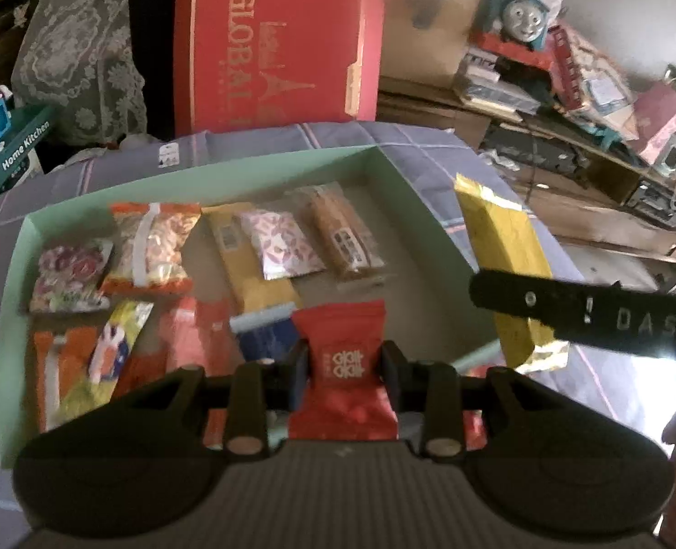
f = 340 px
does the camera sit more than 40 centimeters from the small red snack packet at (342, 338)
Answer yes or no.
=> No
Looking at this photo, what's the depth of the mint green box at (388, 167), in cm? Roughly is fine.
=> It's about 33 centimeters away.
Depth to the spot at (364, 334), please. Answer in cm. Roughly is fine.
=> Roughly 15 centimeters from the viewpoint.
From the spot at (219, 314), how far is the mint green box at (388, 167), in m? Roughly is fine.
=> Around 0.22 meters, point to point.
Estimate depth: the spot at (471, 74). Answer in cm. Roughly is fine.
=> Somewhere near 59 centimeters.
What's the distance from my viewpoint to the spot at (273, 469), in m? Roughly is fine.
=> About 0.05 meters from the camera.
